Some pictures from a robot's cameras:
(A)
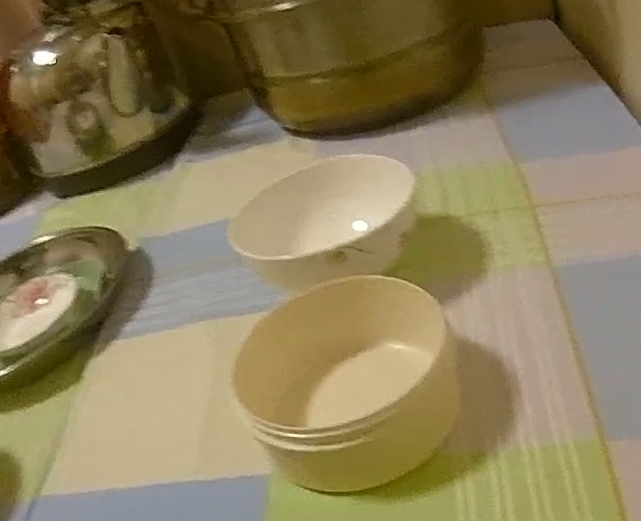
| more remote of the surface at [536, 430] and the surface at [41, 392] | surface at [41, 392] |
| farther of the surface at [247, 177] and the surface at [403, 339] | surface at [247, 177] |
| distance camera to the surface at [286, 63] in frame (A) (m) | 0.65 |
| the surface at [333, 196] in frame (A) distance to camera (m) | 0.50 |
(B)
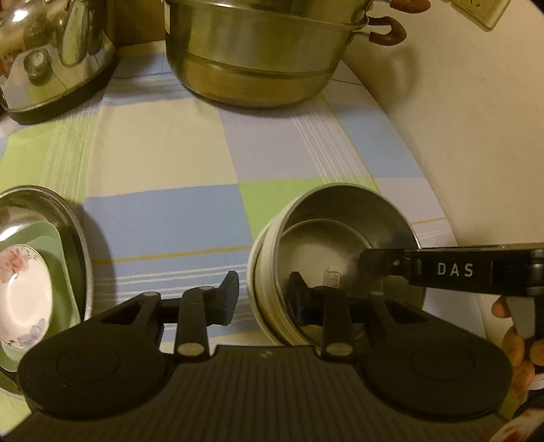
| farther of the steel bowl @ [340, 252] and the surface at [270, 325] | steel bowl @ [340, 252] |
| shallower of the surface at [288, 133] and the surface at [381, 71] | surface at [288, 133] |
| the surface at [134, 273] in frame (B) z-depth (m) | 0.20 |
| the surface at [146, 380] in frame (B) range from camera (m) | 0.04 |
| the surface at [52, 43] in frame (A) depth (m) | 0.75 |
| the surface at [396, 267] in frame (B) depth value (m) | 0.14 |
